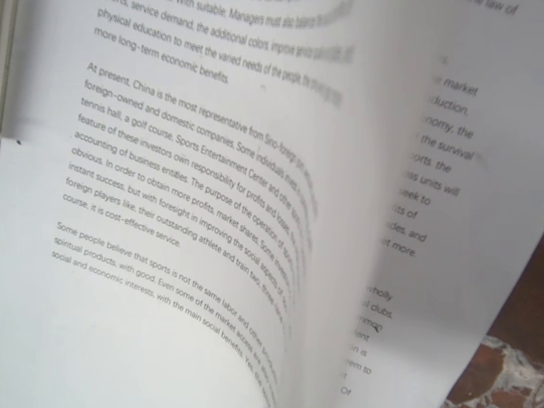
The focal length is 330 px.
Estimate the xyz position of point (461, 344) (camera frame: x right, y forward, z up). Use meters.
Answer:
(0.081, 0.134, -0.056)

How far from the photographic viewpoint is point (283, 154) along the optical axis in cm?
13.5

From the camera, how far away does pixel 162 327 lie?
148mm

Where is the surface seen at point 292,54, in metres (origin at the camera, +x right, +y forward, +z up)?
(0.008, 0.132, 0.053)

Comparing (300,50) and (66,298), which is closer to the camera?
(300,50)

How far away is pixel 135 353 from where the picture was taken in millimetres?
151

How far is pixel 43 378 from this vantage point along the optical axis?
0.158 meters

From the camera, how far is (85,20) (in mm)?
137

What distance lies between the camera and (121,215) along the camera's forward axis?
5.67 inches

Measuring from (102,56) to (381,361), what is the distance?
16.8 cm

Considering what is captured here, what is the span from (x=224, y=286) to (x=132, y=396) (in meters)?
0.073

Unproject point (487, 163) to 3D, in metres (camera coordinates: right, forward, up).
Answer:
(0.083, 0.128, 0.014)

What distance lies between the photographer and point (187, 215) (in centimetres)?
14.1

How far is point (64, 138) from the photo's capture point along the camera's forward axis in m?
0.143

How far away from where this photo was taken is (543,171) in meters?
0.126

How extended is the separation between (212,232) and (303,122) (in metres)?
0.057

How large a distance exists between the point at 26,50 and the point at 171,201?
0.082 m
